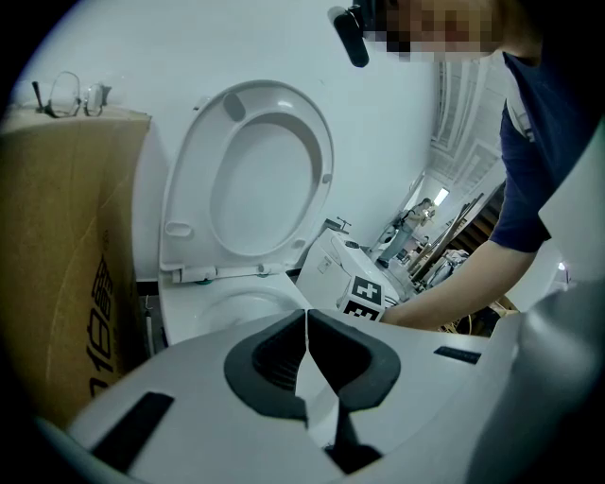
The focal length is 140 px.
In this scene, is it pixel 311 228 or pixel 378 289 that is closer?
pixel 378 289

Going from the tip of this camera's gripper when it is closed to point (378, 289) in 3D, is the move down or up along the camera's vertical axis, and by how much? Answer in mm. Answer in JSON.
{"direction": "down", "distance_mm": 33}

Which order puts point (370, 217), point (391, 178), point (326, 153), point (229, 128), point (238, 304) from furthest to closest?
point (370, 217) > point (391, 178) > point (238, 304) > point (326, 153) > point (229, 128)

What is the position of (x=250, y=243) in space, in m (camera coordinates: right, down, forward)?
(-0.120, 0.010, 0.306)

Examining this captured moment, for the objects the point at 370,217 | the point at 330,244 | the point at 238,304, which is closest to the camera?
the point at 238,304

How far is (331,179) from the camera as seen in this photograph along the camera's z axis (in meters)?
0.366

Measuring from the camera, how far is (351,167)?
79.1 centimetres

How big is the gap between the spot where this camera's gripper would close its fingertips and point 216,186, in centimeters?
22.0

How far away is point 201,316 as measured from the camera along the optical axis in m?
0.258

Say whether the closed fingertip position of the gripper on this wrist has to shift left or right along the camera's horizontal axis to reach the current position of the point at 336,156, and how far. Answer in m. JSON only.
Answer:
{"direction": "right", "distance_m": 0.153}

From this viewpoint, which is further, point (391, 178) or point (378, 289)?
point (391, 178)

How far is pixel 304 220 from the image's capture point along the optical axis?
37.9cm

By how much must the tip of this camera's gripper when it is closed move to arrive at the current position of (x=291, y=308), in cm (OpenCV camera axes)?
(-4.5, 15.1, 28.4)

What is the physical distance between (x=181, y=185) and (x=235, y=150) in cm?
9.7

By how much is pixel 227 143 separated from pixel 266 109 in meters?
0.084

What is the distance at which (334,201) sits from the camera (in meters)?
0.899

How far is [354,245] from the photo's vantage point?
3.195 ft

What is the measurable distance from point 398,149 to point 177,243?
1.593m

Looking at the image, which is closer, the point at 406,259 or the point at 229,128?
the point at 229,128

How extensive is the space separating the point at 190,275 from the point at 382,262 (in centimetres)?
331.0

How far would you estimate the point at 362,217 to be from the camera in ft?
4.608

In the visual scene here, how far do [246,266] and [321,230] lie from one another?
73.1 cm

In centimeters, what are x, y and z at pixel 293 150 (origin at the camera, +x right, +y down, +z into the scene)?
(-2.2, -18.0, 26.5)

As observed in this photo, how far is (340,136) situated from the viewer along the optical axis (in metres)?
0.593

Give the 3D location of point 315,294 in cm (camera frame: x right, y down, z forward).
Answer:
(7.2, 36.4, 90.2)

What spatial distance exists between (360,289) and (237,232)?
0.251m

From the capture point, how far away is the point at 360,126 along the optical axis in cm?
61.6
